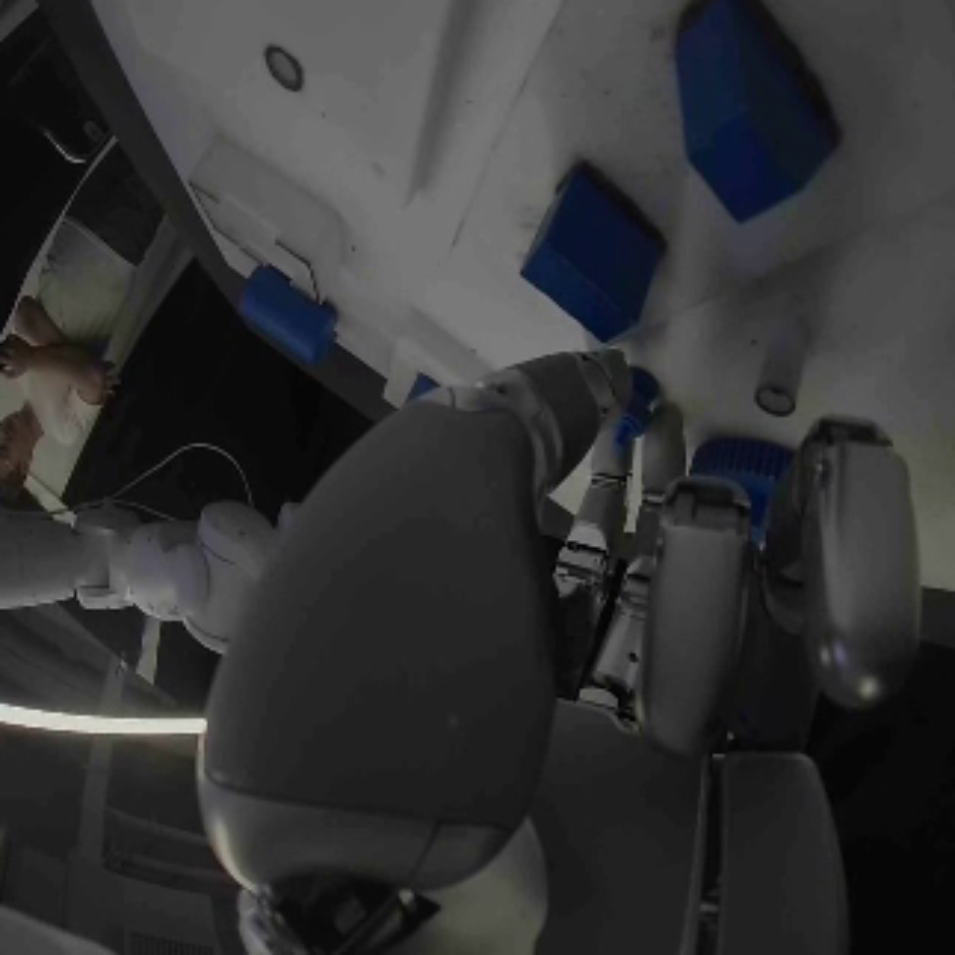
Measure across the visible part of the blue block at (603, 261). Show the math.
True size ≈ 2.1 cm
Edges: (547, 214), (645, 296)
Size in pixels = √((645 − 547)² + (296 − 214)²) = 128 px
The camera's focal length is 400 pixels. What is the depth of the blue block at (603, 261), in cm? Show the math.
Distance from the camera = focal length × true size / size in pixels = 400 × 2.1 / 128 = 6.6 cm
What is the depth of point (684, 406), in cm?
13.1
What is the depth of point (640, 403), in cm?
12.8
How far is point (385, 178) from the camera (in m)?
0.099
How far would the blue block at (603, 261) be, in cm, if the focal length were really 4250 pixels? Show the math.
Distance from the camera = focal length × true size / size in pixels = 4250 × 2.1 / 128 = 69.7 cm
